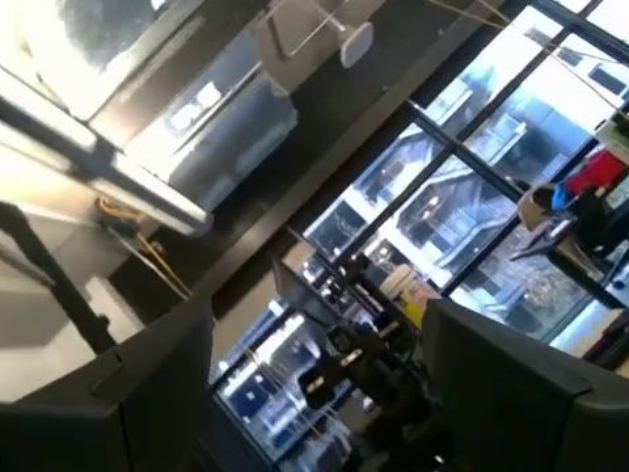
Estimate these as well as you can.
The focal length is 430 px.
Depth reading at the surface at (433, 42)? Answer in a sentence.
The surface at (433, 42) appears at a camera distance of 387 centimeters.
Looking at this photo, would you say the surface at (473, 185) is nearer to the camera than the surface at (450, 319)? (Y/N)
N.
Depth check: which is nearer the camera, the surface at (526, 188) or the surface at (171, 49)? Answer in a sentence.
Looking at the surface at (526, 188) and the surface at (171, 49), the camera sits closer to the surface at (171, 49).
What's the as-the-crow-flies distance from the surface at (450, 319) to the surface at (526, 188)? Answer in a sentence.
As the crow flies, the surface at (450, 319) to the surface at (526, 188) is 411 centimeters.
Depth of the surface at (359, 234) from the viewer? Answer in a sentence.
The surface at (359, 234) appears at a camera distance of 392 centimeters.
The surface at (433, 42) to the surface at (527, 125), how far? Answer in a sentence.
The straight-line distance between the surface at (433, 42) and the surface at (527, 125) is 111 centimeters.
